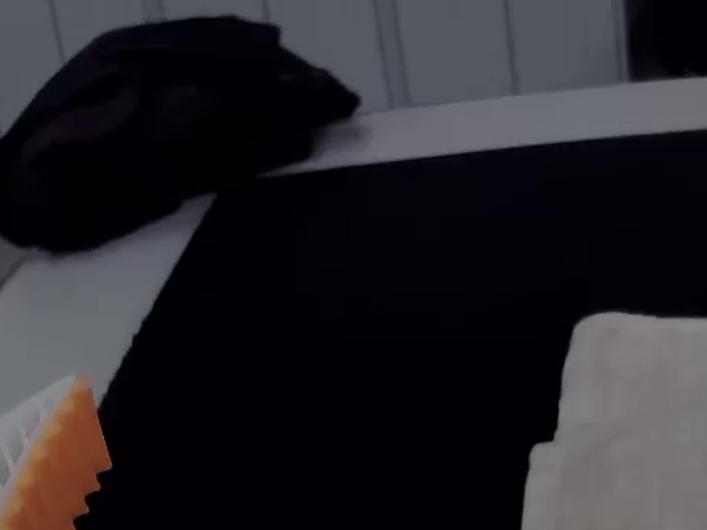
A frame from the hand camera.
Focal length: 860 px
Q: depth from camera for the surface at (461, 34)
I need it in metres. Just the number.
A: 3.34
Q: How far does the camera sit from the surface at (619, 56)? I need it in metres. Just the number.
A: 3.32
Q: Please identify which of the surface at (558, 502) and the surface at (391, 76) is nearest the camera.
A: surface at (558, 502)
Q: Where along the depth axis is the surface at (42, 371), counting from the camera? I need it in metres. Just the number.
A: 0.63
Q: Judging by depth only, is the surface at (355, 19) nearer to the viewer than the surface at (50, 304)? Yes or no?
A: no
